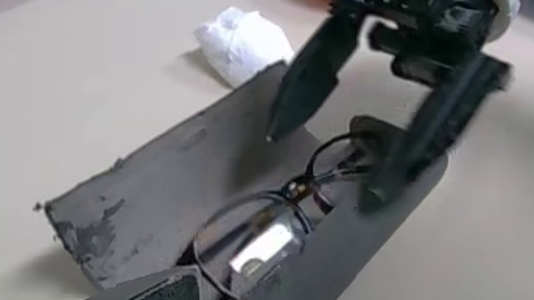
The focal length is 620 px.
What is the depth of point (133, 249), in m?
0.270
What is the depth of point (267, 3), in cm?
51.5
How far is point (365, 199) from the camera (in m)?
0.259
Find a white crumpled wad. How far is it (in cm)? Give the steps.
Position in the image: (243, 41)
Endpoints: (206, 61), (277, 26)
Size in pixels = √((277 - 206)² + (61 - 26)²) = 79 px
Real size ≈ 5.7 cm
Depth = focal length × real size / size in pixels = 620 × 5.7 / 79 = 44.7 cm
